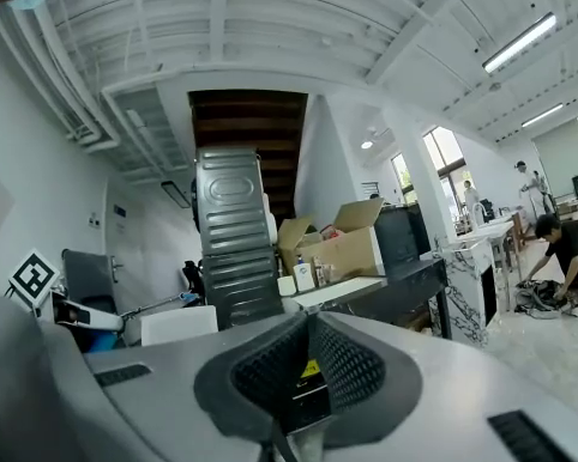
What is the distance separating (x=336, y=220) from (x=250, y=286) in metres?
0.971

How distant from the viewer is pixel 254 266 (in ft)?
4.217

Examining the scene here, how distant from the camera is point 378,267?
111.3 centimetres

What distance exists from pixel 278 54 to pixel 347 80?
79.7 centimetres

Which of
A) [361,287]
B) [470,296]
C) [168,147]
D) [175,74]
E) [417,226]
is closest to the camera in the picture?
[361,287]

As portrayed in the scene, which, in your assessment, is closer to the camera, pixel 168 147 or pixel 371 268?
pixel 371 268

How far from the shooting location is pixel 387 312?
0.610m

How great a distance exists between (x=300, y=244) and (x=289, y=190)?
1.883 m

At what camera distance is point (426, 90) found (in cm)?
184.2

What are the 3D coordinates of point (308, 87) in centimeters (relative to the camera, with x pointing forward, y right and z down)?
(160.4, 17.5, -152.5)

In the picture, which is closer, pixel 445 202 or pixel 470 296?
pixel 470 296

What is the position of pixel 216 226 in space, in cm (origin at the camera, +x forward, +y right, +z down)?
(126.1, -51.6, -2.7)

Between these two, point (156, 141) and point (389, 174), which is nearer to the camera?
point (156, 141)

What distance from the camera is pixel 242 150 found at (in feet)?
4.595

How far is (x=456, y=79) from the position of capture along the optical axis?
4.986 feet

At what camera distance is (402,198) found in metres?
3.949

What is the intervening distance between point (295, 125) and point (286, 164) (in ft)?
1.852

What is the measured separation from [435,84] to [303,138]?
2.253 metres

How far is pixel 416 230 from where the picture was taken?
178.1 cm

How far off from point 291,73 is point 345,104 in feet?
2.527

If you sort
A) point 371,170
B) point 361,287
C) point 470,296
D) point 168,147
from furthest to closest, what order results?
point 371,170, point 168,147, point 470,296, point 361,287

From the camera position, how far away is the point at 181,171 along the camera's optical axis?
2.679 metres

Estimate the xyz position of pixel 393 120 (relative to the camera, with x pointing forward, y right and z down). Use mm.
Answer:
(1806, 1287, -1396)
